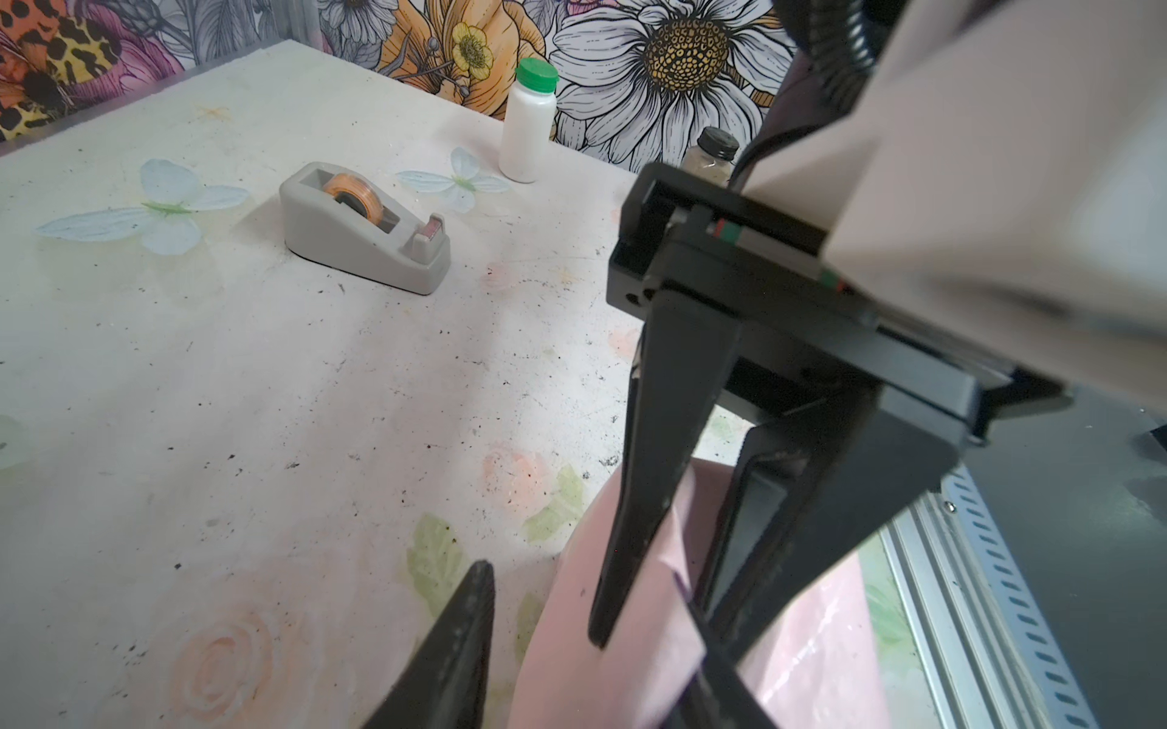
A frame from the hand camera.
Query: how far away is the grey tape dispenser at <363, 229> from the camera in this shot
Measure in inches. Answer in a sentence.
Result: In this image, the depth of the grey tape dispenser at <363, 229> is roughly 11.9 inches.
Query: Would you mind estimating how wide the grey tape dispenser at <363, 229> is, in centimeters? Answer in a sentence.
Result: The grey tape dispenser at <363, 229> is approximately 6.5 centimeters in width.
